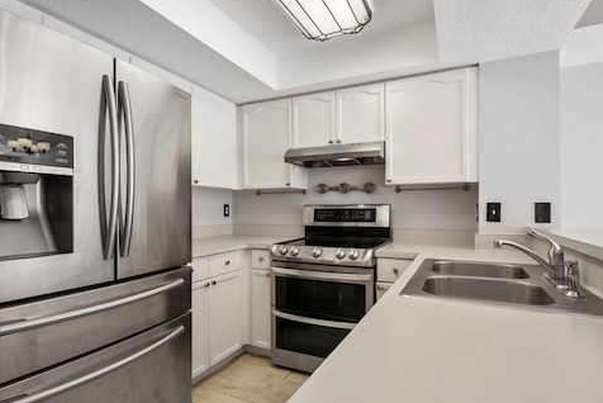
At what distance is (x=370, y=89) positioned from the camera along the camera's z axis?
2545 millimetres

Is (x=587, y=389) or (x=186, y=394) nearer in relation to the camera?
(x=587, y=389)

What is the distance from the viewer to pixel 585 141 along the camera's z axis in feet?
7.19

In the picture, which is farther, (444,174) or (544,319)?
(444,174)

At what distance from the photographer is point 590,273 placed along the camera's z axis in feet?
3.88

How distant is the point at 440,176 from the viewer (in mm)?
2317

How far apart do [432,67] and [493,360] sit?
2.10 metres

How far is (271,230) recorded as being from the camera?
126 inches

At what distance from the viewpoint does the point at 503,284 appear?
140 centimetres

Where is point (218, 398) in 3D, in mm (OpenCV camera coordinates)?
(-507, 1206, 2045)

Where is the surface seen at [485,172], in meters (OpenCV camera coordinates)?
(1.20, -0.18, 2.22)

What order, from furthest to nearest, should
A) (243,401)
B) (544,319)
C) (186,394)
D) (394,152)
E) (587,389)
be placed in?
(394,152)
(243,401)
(186,394)
(544,319)
(587,389)

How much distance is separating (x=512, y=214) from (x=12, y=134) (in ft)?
8.28

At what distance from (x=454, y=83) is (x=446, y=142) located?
398mm

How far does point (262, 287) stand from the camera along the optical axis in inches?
101

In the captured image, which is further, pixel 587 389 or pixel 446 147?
pixel 446 147

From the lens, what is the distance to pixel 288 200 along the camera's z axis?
3.14 metres

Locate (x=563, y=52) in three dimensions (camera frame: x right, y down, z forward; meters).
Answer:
(1.69, -0.96, 2.22)

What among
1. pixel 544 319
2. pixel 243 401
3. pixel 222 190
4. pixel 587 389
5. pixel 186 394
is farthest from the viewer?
pixel 222 190

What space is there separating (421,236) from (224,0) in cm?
209

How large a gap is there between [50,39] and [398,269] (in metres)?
2.00

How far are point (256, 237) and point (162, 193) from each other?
1.53 metres

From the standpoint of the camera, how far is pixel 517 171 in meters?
2.16
